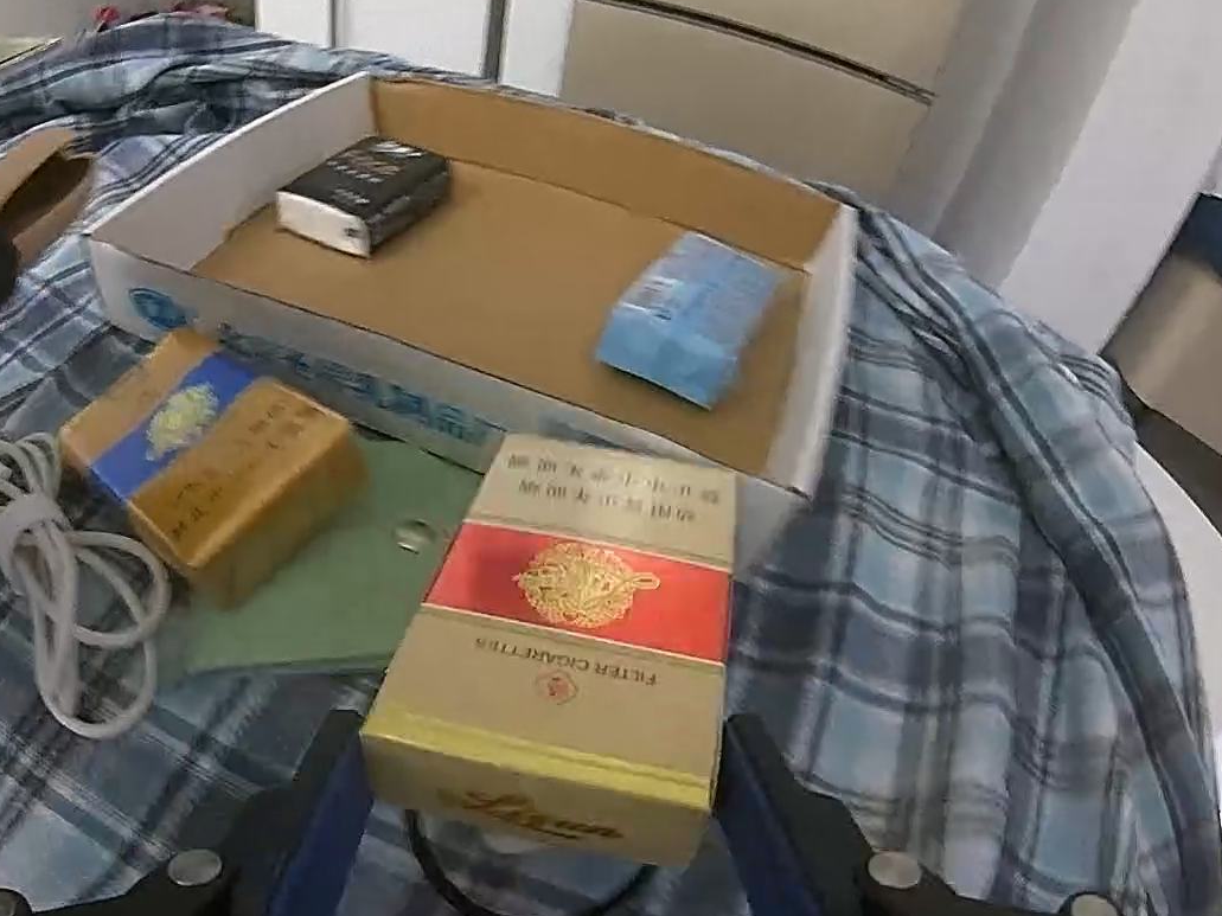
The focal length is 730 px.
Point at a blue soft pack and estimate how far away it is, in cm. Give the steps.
Position in the image: (679, 327)
Edges: (629, 287), (749, 342)
Span in pixels = √((749 - 629)² + (342 - 287)²) = 132 px
Physical span ≈ 4.4 cm
Distance from the camera = focal length · physical span / span in pixels = 730 · 4.4 / 132 = 24.3 cm
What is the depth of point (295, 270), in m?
0.26
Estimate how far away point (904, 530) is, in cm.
22.6
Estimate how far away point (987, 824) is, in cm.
14.9
